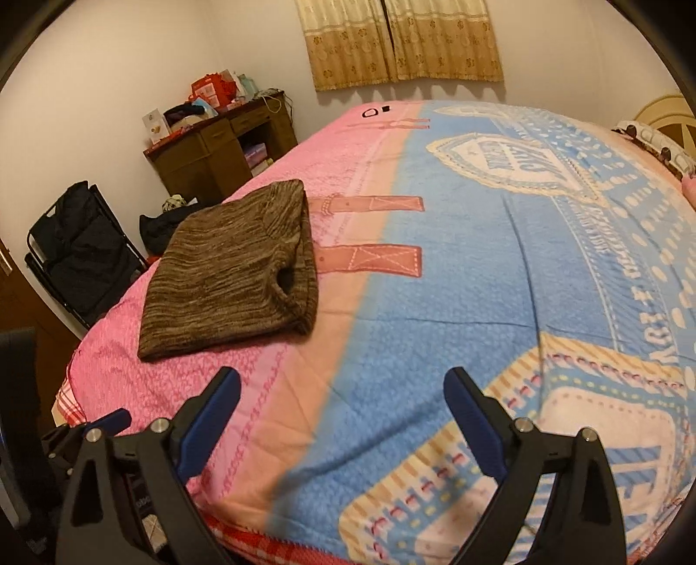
Input: What is the distance between the camera and point (431, 508)?
Output: About 0.104 meters
Input: depth from camera for point (242, 463)
Output: About 0.143 meters
Input: Can you tell how far point (257, 273) is from the camera?
Output: About 0.237 meters
Input: how far away is point (490, 334) from point (153, 313)
Output: About 0.297 meters
